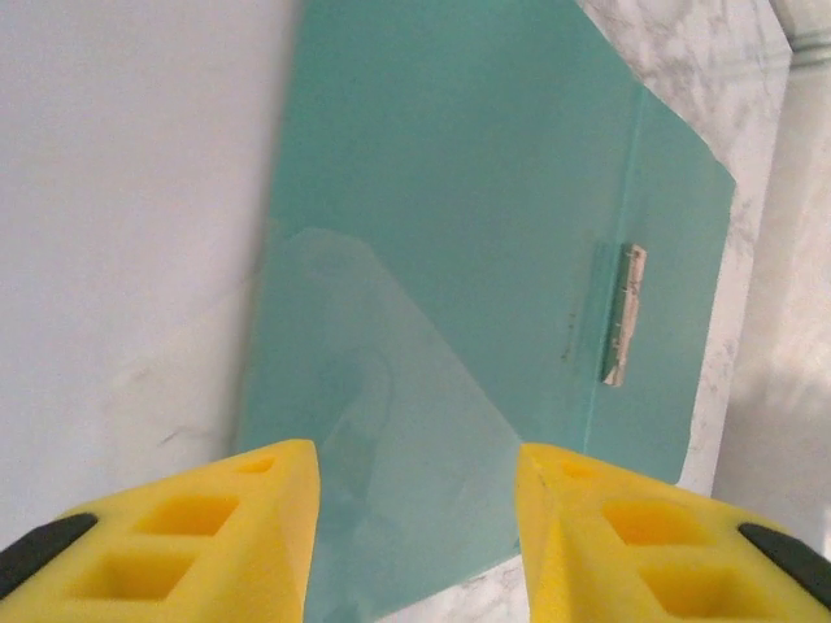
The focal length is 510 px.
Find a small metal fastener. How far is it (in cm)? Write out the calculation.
Position in the image: (623, 319)
Endpoints: (611, 386), (635, 245)
Size in the image = √((635 - 611)² + (386 - 245)²) = 143 px
True size ≈ 10.1 cm
Depth = focal length × true size / size in the image = 510 × 10.1 / 143 = 36.0 cm
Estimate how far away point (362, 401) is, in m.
0.211
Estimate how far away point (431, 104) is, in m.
0.215
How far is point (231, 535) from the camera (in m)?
0.060
